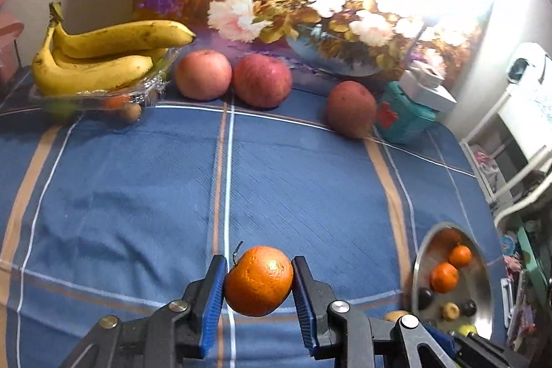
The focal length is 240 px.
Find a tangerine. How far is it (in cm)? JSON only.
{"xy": [258, 281], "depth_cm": 9.8}
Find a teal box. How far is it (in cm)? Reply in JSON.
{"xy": [403, 120], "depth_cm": 30.7}
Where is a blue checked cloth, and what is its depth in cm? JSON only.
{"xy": [136, 190], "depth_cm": 20.4}
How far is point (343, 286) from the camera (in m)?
0.20
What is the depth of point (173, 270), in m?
0.18
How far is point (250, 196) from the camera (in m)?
0.23
